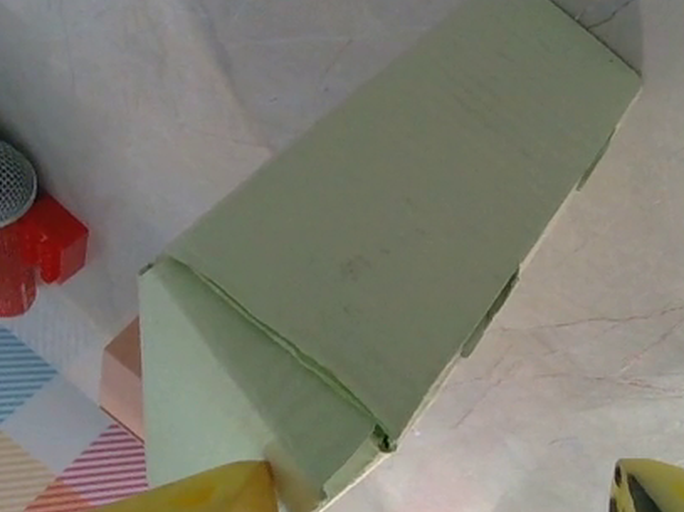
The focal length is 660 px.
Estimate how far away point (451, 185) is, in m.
0.11
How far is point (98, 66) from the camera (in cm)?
26.2
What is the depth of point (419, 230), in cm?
10.5
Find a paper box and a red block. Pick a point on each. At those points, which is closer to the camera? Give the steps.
Paper box: pixel (311, 311), depth ~ 9.3 cm
Red block: pixel (57, 239), depth ~ 38.0 cm
Comparison: 9.3 < 38.0
Closer to the camera: paper box
